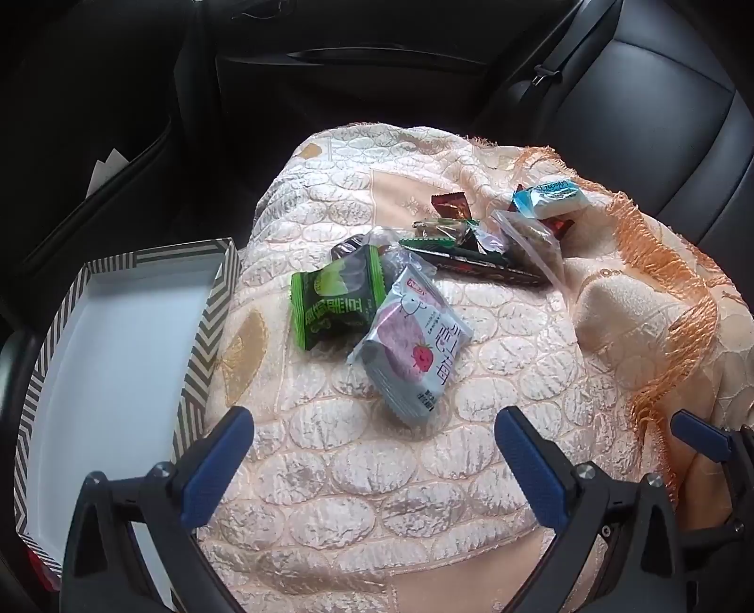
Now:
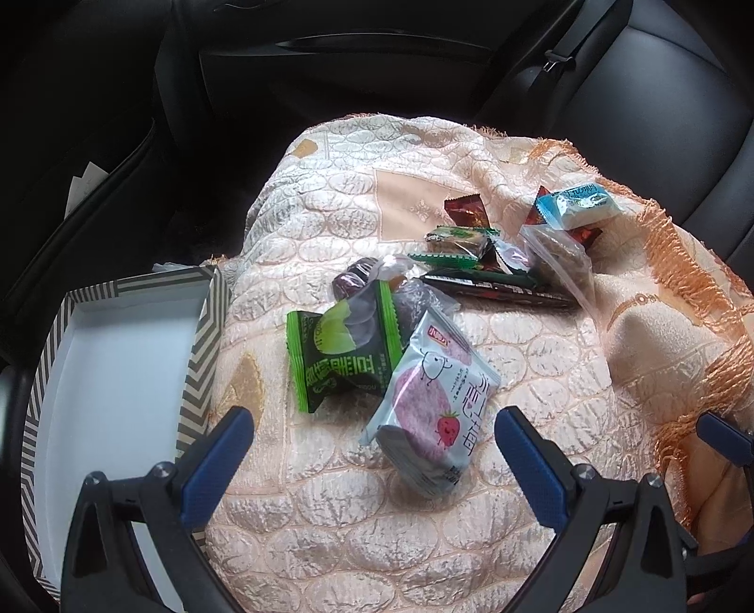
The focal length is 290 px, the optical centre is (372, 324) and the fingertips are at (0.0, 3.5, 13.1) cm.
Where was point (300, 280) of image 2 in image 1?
[303, 253]
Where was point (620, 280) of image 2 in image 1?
[588, 261]
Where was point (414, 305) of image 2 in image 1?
[397, 264]
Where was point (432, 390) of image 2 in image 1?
[409, 322]
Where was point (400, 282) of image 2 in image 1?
[387, 247]
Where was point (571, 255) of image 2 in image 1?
[540, 237]
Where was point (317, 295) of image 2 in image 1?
[318, 265]
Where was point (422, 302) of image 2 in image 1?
[404, 262]
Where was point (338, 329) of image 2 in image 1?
[334, 278]
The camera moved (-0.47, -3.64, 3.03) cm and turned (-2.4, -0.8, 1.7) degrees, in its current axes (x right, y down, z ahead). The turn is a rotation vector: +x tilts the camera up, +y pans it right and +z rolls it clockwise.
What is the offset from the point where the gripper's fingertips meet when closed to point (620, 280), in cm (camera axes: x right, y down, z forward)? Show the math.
Same point in image 1: (588, 261)
Lens distortion: too large to triangulate
Estimated depth ≈ 16.9 cm
Right of the camera ≈ 20.1 cm
Down from the camera ≈ -3.5 cm
Offset = (right, down, depth) − fingertips = (20.1, -3.5, 16.9) − (0.0, 3.5, 13.1) = (20.1, -7.0, 3.8) cm
Between the fingers? no
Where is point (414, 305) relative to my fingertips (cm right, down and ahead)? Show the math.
Same point in image 1: (397, 264)
Lens distortion: small
With the camera's turn undone = (397, 264) rotated by (2.4, 0.8, -1.7) degrees = (399, 250)
Parallax in y = 250 − 305 = -55 px
Pixels from centre = 250 − 324 = -74 px
Depth = (focal length × move down − pixels from centre × move ahead) / parallax = (290 × (-3.64) − (-74) × 3.03) / (-55) = (-1055.6 − (-224.22)) / (-55) = -831.38 / (-55) = 15.1 cm
Right of the camera = (x − centre x) × depth / focal length = (414 − 372) × 15.1 / 290 = 2.2 cm
Down from the camera = (y − centre y) × depth / focal length = (305 − 324) × 15.1 / 290 = -1.0 cm
Offset = (right, down, depth) − fingertips = (2.2, -1.0, 15.1) − (0.0, 3.5, 13.1) = (2.2, -4.5, 2.0) cm
Between the fingers? no
